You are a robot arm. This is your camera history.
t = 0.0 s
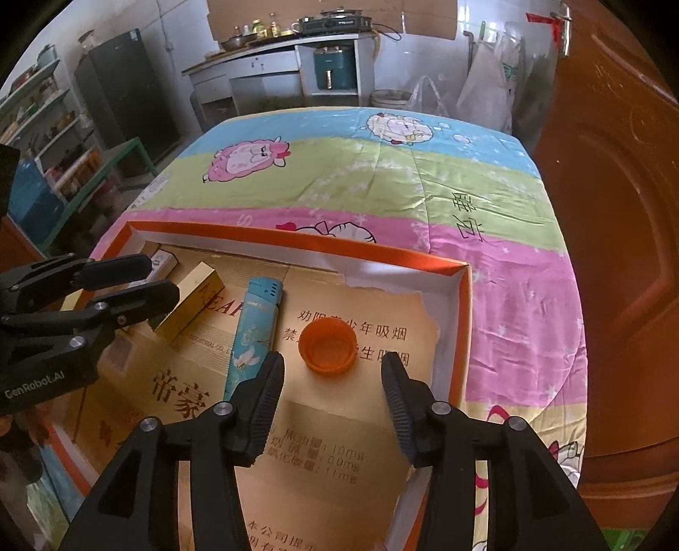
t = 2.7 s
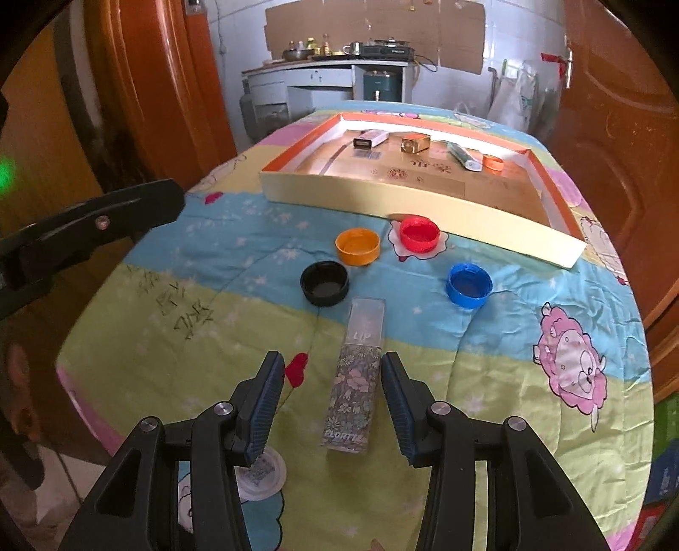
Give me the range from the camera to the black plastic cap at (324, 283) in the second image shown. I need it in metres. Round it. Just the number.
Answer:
0.17
